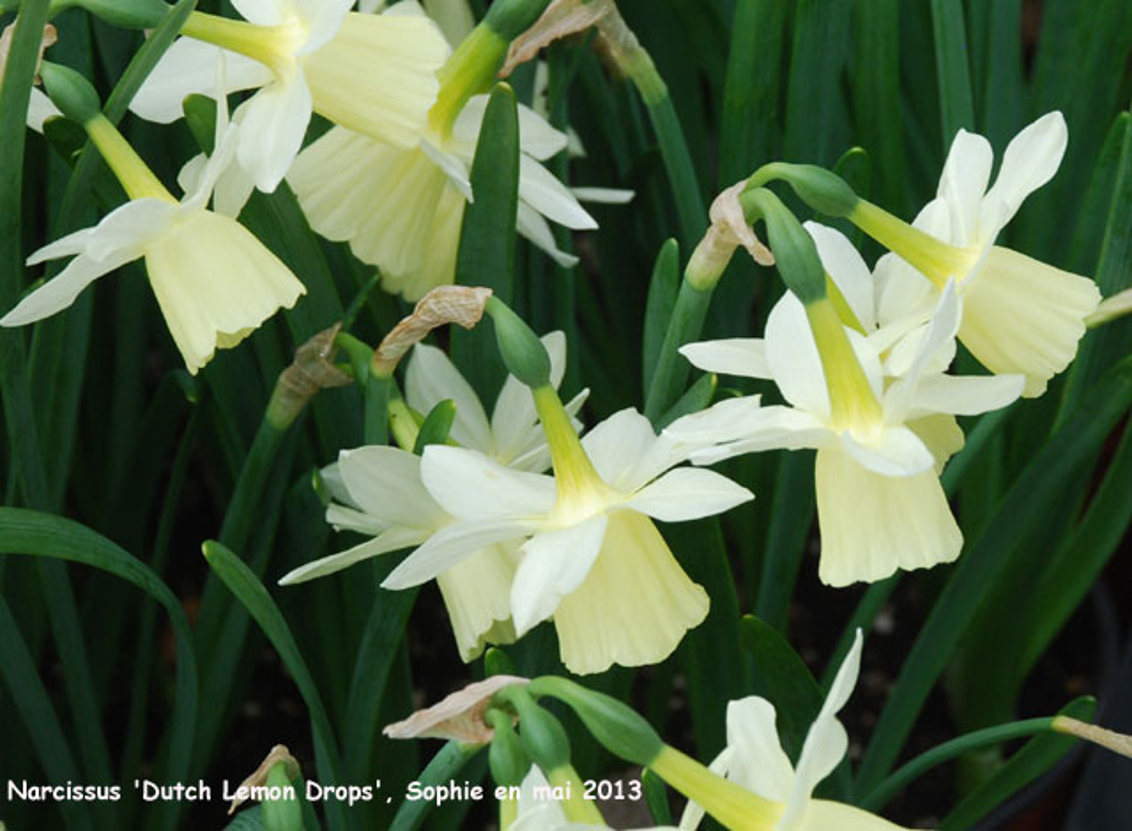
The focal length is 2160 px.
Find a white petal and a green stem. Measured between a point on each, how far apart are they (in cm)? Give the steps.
White petal: pixel (825, 736), depth ~ 31.4 cm
Green stem: pixel (950, 754), depth ~ 41.9 cm
Gap across the image ~ 4.2 cm
Depth gap = 41.9 - 31.4 = 10.5 cm
Distance = sqrt(gap across the image**2 + depth gap**2) = sqrt(4.2**2 + 10.5**2) = 11.3 cm
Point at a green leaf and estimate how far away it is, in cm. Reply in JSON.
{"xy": [490, 239], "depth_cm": 38.7}
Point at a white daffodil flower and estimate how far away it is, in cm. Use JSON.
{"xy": [582, 536], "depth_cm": 32.9}
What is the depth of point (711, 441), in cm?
32.6
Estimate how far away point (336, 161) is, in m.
0.379
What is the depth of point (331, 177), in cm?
37.8
